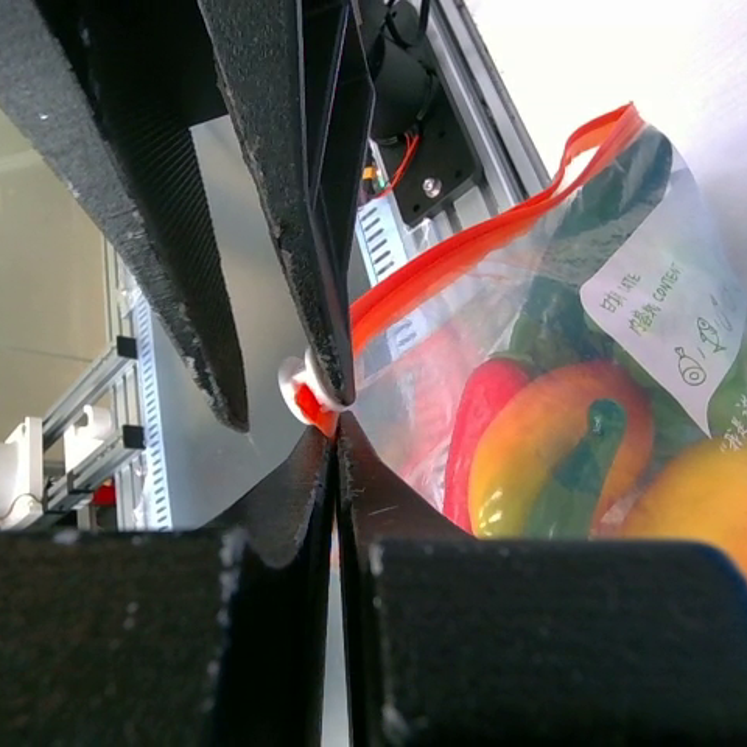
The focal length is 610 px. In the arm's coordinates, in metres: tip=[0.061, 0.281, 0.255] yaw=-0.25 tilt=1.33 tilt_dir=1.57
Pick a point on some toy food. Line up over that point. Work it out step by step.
Toy food: pixel (562, 452)
Spot straight below the gripper: (511, 485)
Error right in the picture ≈ 0.015 m
Error up in the picture ≈ 0.011 m
Picture right, in the arm's axes = (cos(yaw), sin(yaw)) = (cos(-0.25), sin(-0.25)) = (0.969, -0.247)
Picture up, in the arm's axes = (-sin(yaw), cos(yaw)) = (0.247, 0.969)
Move = error right × picture right + error up × picture up = 0.015 × (0.969, -0.247) + 0.011 × (0.247, 0.969) = (0.017, 0.007) m
New position = tip + move = (0.061, 0.281) + (0.017, 0.007) = (0.078, 0.288) m
Length of the move = √(0.017² + 0.007²) = 0.018 m
Lined up before the move (within 0.02 m)? 0.018 < 0.02, so yes
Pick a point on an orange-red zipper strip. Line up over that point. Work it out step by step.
Orange-red zipper strip: pixel (450, 256)
Spot straight below the gripper: (511, 485)
Error right in the picture ≈ 0.005 m, ignoring height (the point only appears left of the landing spot because of the viewpoint)
Error up in the picture ≈ 0.072 m
Picture right, in the arm's axes = (cos(yaw), sin(yaw)) = (cos(-0.25), sin(-0.25)) = (0.969, -0.247)
Picture up, in the arm's axes = (-sin(yaw), cos(yaw)) = (0.247, 0.969)
Move = error right × picture right + error up × picture up = 0.005 × (0.969, -0.247) + 0.072 × (0.247, 0.969) = (0.023, 0.069) m
New position = tip + move = (0.061, 0.281) + (0.023, 0.069) = (0.084, 0.350) m
Length of the move = √(0.023² + 0.069²) = 0.073 m
Lined up before the move (within 0.02 m)? 0.073 ≥ 0.02, so no
